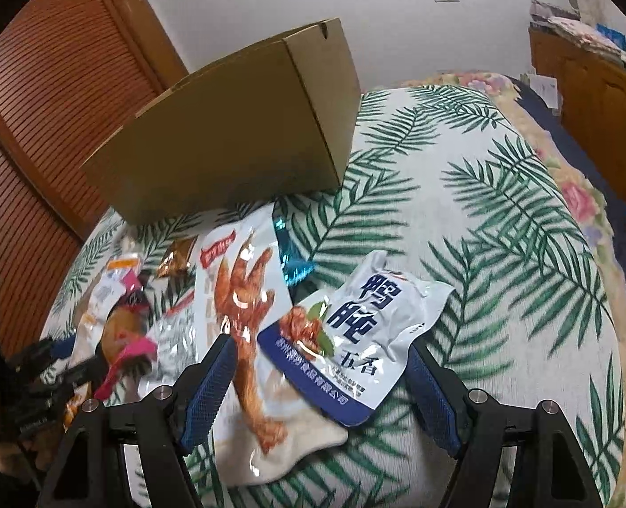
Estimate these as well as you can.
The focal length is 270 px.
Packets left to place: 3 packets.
Prompt: depth of the white-and-blue pouch at (362, 328)
I need it in centimeters.
Response: About 12 cm

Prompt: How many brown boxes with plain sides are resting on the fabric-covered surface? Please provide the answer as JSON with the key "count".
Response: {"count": 1}

Prompt: Could you check which is nearer to the camera, the spot at pixel (491, 375) or the chicken-feet packet at (243, 310)?
Response: The spot at pixel (491, 375)

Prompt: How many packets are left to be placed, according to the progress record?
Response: According to the progress record, 3 packets are left to be placed.

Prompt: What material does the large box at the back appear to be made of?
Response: The large box appears to be made of cardboard.

Prompt: Of the two, the spot at pixel (174, 57) and the spot at pixel (96, 244), which is closest to the camera?
Response: The spot at pixel (96, 244)

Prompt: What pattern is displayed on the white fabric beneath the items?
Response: The white fabric displays a pattern of green palm-like leaves.

